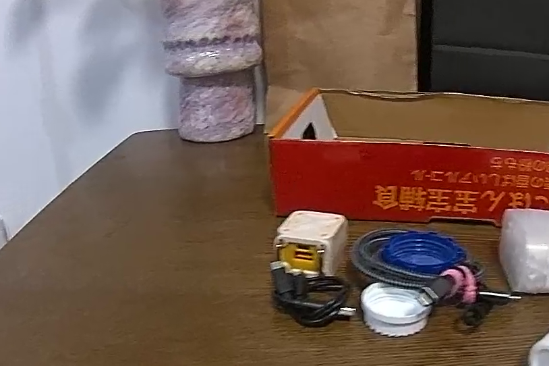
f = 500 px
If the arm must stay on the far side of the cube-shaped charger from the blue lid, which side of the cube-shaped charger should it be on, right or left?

left

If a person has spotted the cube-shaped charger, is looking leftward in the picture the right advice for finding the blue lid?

no

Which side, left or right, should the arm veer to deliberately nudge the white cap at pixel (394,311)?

right

